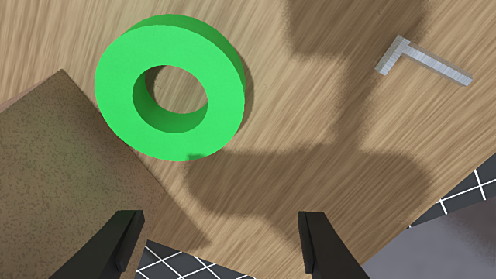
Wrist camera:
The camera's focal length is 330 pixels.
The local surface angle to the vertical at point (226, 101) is 90°.
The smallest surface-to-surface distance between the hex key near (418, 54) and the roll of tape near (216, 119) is 2.3 inches.
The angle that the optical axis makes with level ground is 58°.
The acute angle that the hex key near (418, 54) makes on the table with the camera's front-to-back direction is 66°.
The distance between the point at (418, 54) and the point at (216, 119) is 3.6 inches.
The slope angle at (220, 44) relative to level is 89°.
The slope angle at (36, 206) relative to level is 90°.
